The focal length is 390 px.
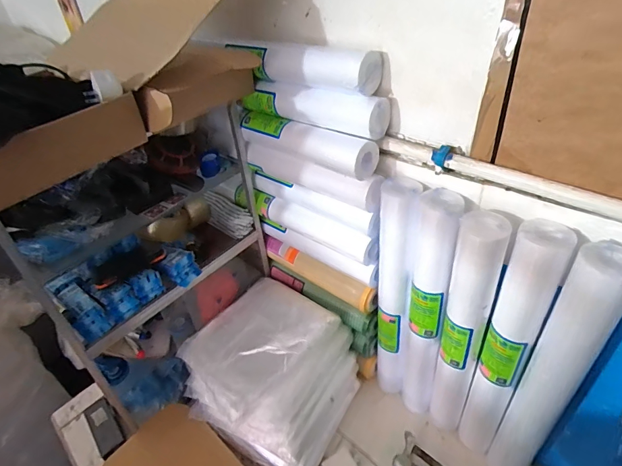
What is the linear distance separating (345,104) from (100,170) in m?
0.402

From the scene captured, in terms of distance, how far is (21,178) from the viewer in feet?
1.596

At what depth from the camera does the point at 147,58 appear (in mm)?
768

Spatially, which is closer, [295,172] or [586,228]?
[586,228]

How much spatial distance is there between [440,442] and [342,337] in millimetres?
275

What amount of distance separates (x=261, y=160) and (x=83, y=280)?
0.400 meters

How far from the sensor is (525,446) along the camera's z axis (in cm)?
65.8

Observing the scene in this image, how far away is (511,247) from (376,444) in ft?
1.655

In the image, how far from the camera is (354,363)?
82.8cm

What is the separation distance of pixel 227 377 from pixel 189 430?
0.144m

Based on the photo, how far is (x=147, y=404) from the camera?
83.1cm

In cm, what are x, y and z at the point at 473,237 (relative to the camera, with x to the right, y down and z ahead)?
(20.8, 0.4, 50.3)

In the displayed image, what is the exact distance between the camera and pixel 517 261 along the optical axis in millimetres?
507

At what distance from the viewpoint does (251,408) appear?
68.6 centimetres

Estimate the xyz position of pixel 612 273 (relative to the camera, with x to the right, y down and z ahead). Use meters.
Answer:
(0.307, 0.040, 0.409)

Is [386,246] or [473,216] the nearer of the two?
[473,216]

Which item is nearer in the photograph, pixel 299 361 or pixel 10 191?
pixel 10 191

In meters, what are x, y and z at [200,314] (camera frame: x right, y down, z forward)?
(-0.236, 0.171, 0.825)

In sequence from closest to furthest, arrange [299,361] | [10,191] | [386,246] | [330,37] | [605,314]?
1. [605,314]
2. [10,191]
3. [330,37]
4. [386,246]
5. [299,361]

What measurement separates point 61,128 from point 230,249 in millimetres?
418

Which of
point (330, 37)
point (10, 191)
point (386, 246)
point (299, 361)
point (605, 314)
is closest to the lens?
point (605, 314)

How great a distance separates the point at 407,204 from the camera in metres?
0.572

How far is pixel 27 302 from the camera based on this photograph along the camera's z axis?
0.976 meters
